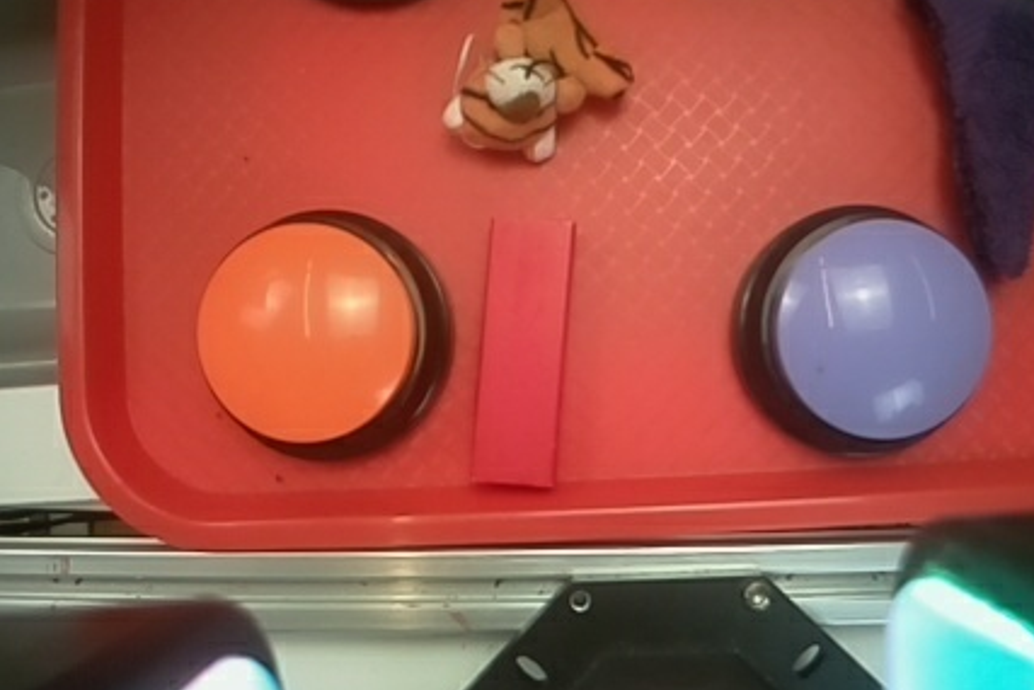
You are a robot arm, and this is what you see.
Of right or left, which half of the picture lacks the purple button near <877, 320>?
left
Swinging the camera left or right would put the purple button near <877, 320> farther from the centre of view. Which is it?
left
